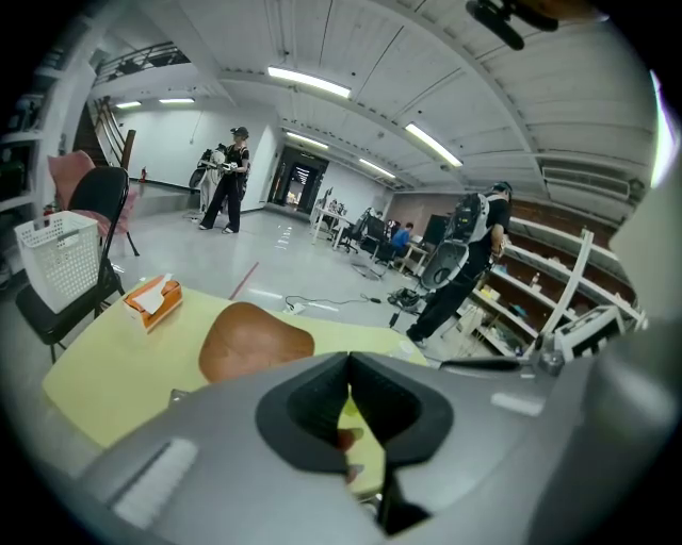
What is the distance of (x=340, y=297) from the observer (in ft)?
5.473

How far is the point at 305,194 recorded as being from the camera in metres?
4.873

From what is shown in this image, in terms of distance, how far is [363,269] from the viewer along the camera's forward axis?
2892 millimetres

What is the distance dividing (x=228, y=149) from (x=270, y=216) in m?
2.879

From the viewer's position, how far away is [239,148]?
65.37 inches

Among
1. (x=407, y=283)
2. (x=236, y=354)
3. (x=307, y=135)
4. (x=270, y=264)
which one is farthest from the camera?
(x=307, y=135)

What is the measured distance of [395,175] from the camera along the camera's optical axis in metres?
4.469

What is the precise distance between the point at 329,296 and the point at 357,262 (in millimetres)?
1725

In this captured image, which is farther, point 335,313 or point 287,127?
point 287,127

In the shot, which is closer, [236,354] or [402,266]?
[236,354]

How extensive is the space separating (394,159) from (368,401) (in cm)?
521.9

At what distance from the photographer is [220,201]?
1.948 metres

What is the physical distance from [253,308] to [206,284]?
108.4 cm

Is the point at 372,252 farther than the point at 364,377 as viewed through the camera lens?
Yes

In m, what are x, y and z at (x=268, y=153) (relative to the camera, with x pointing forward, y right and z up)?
(3.660, -2.212, 3.334)

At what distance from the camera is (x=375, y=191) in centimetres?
492.8

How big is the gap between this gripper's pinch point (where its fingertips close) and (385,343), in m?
0.526

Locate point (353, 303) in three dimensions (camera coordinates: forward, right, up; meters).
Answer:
(1.638, 0.071, -0.336)

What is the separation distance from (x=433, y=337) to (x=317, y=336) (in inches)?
62.77

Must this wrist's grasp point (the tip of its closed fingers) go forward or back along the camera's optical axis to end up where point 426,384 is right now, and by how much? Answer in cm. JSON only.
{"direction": "back", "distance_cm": 4.6}

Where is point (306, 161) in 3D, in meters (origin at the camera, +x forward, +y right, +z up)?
(4.497, -1.291, 3.567)

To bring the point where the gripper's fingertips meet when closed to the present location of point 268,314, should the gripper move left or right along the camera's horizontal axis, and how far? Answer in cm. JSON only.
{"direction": "left", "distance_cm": 21.2}

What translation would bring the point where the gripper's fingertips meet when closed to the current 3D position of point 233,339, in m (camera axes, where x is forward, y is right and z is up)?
(0.194, -0.263, -0.100)

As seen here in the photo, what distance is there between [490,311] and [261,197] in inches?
254.85

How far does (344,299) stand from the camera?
166.0 centimetres

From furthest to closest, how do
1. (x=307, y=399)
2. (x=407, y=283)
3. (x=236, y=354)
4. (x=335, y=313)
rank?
(x=407, y=283) > (x=335, y=313) > (x=236, y=354) > (x=307, y=399)

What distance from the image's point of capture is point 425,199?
447.7 cm
